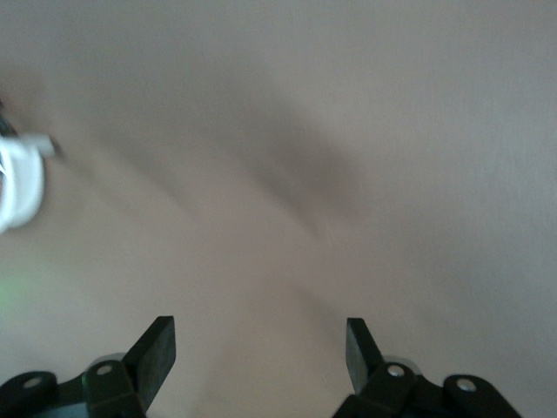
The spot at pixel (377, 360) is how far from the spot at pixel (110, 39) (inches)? 9.2in.
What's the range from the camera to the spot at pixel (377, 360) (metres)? 0.118m.
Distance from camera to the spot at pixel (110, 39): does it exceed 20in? Nope.
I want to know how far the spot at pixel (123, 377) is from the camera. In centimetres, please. 10.4cm.
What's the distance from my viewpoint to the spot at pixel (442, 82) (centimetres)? 16.7cm.
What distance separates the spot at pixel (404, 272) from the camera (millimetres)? 214mm.
